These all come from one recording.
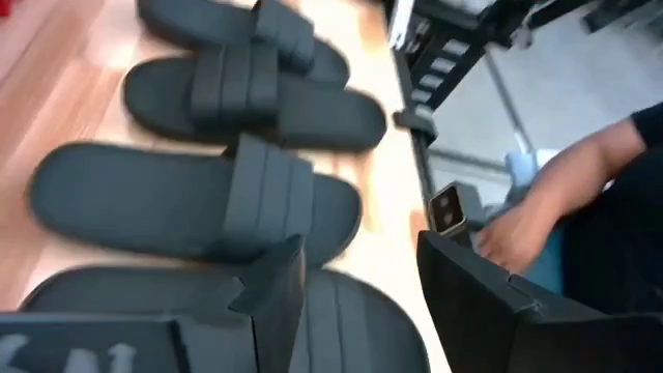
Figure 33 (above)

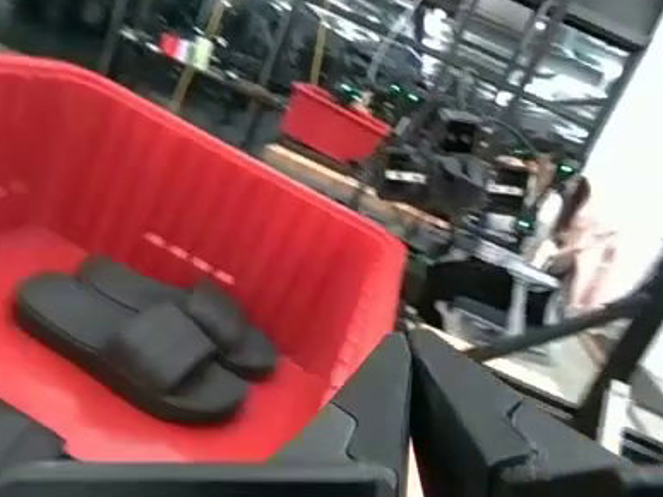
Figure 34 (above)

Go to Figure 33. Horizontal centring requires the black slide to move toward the right.
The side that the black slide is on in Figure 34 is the left.
